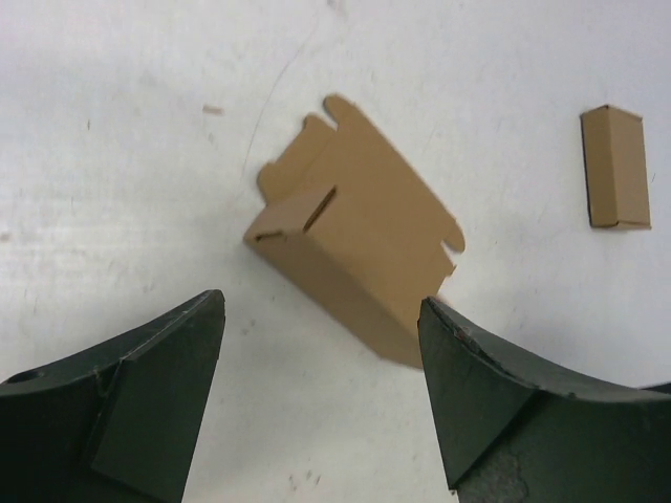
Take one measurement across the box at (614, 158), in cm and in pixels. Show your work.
Actual size ≈ 13.2 cm
Endpoints: (610, 105), (620, 228)
Size in pixels = sqrt((620 - 610)^2 + (228 - 105)^2) = 123 px
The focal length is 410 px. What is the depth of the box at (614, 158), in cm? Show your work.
Depth = focal length * actual size / size in pixels = 410 * 13.2 / 123 = 44.0 cm
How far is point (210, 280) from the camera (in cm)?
23.4
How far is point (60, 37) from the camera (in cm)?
20.4
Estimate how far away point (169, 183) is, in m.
0.226
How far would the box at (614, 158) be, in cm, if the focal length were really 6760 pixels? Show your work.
Depth = focal length * actual size / size in pixels = 6760 * 13.2 / 123 = 725.5 cm
